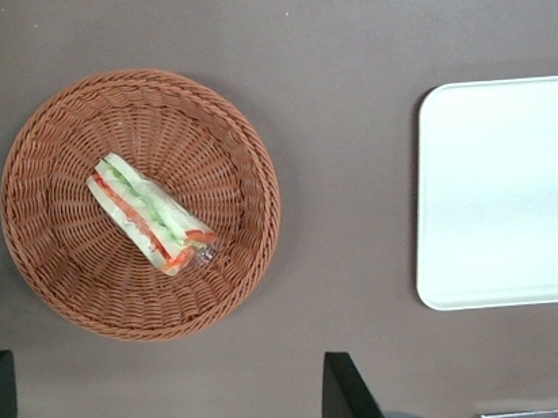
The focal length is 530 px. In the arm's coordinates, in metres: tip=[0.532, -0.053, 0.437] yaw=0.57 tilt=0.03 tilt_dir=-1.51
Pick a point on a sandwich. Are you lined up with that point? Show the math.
Sandwich: pixel (152, 214)
Going straight down, the gripper lands at: (204, 165)
Gap right in the image ≈ -0.049 m
Gap up in the image ≈ -0.035 m
Image right, in the arm's axes = (cos(yaw), sin(yaw)) = (cos(0.57), sin(0.57)) = (0.842, 0.540)
Image up, in the arm's axes = (-sin(yaw), cos(yaw)) = (-0.540, 0.842)
Move = gap right · image right + gap up · image up = -0.049 · (0.842, 0.540) + (-0.035) · (-0.540, 0.842) = (-0.022, -0.056) m
Goal = tip + move = (0.532, -0.053) + (-0.022, -0.056) = (0.510, -0.109) m
Length of the move = √((-0.022)² + (-0.056)²) = 0.060 m
Lined up (within 0.02 m)? 0.060 ≥ 0.02, so no
